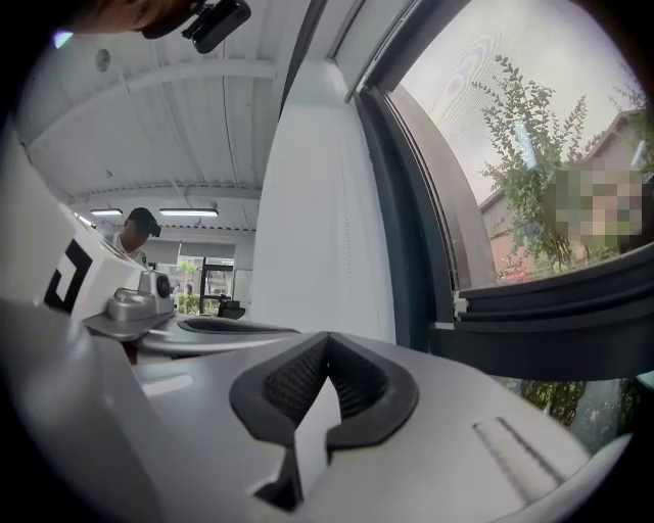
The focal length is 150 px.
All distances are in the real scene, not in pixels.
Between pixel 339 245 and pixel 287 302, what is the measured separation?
0.393ft

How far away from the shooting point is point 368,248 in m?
0.264

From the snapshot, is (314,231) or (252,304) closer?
(252,304)

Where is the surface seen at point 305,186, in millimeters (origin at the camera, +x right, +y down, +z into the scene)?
(-41, -126, 252)

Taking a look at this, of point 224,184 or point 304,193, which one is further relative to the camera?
point 224,184

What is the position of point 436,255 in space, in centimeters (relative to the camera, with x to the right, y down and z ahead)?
(17.8, -0.5, 22.3)

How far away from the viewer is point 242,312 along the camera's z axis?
99.79 inches

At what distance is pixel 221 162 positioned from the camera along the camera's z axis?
69.66 inches

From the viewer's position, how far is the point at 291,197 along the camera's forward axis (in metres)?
0.239

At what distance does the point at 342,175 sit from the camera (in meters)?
0.289

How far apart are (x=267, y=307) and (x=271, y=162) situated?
0.241 meters

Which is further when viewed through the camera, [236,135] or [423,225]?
[236,135]

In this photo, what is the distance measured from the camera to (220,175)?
6.554ft

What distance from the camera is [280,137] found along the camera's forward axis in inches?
10.13

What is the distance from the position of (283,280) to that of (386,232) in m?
0.207

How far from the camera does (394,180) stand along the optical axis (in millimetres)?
287

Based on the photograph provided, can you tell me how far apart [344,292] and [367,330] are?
72mm

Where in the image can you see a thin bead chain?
[349,212]
